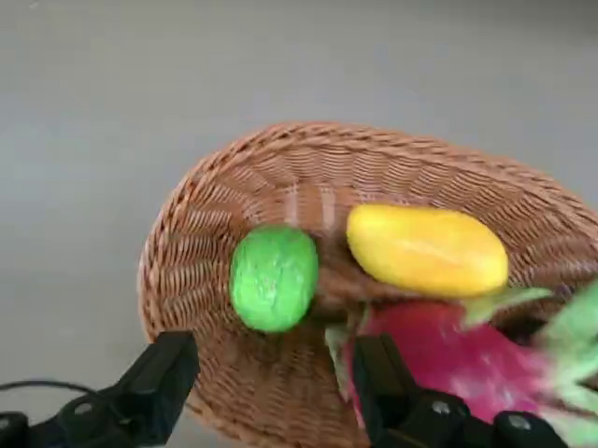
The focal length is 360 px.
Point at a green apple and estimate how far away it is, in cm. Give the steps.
Pixel: (274, 279)
Opposite edges: (273, 226), (273, 332)
Size in the image = 332 − 226 = 106 px
Real size ≈ 7.3 cm
Distance from the camera = focal length × real size ÷ size in the image = 360 × 7.3 ÷ 106 = 24.8 cm
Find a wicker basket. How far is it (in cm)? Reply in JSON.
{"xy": [318, 136], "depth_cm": 24.2}
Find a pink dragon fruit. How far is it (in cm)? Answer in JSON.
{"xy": [466, 360], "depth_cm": 20.7}
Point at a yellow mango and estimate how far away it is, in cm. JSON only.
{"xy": [427, 251], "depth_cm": 24.8}
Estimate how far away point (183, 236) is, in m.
0.270
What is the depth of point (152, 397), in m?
0.096
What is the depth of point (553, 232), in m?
0.266
